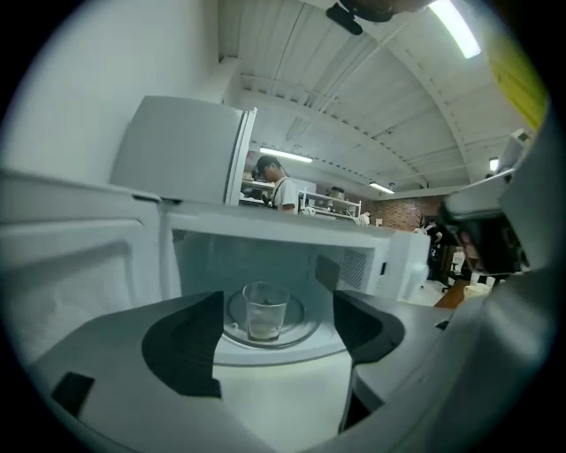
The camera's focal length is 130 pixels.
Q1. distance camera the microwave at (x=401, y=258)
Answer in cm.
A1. Roughly 17 centimeters.

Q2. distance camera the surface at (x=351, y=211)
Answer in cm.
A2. Roughly 408 centimeters.

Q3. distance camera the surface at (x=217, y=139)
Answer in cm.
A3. Roughly 45 centimeters.

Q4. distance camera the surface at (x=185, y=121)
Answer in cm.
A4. Roughly 38 centimeters.

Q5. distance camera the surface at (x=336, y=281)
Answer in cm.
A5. Roughly 27 centimeters.

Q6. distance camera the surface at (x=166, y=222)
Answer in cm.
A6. Roughly 11 centimeters.

